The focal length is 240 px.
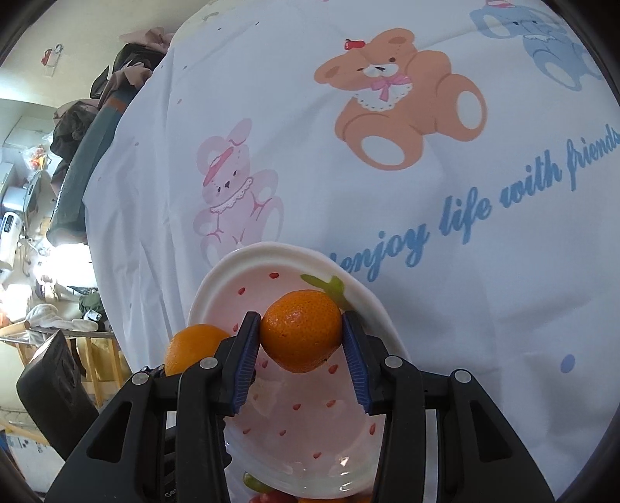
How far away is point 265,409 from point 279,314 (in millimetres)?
121

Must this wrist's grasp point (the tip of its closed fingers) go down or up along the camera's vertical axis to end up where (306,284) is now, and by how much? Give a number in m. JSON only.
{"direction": "up", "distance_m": 0.019}

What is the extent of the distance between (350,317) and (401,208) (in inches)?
2.54

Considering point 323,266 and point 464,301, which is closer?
point 464,301

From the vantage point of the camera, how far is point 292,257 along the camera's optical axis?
0.146 meters

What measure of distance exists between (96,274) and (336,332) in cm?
47.2

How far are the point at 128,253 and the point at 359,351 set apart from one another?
405mm

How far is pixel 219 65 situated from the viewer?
0.837 ft

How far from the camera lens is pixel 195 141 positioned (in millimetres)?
256

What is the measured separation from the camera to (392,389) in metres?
0.067

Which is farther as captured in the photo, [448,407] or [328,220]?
[328,220]

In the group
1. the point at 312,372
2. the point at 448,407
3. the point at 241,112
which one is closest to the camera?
the point at 448,407

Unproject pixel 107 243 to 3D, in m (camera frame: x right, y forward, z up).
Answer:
(-0.359, 0.335, 0.025)

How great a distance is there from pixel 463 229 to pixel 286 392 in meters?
0.163

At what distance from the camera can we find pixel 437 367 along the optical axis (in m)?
0.100

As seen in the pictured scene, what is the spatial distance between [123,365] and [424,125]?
6.528ft

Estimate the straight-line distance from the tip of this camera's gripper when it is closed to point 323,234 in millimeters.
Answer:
56

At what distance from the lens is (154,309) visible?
27.4 cm

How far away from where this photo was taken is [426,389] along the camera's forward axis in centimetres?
6.8

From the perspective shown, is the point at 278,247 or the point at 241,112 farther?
the point at 241,112

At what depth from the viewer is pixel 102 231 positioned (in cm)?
33.1

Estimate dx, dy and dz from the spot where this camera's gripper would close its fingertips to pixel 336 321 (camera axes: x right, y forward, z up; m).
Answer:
(0.016, -0.017, 0.005)

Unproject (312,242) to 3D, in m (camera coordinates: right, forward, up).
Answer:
(0.007, 0.155, 0.009)

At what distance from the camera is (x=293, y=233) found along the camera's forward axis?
0.541ft

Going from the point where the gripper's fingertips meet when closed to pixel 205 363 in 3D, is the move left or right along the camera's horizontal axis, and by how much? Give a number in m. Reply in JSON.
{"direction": "left", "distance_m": 0.036}

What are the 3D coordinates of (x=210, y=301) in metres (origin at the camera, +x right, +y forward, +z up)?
(-0.078, 0.194, -0.039)

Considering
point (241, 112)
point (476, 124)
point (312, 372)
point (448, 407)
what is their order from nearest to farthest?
point (448, 407), point (476, 124), point (312, 372), point (241, 112)
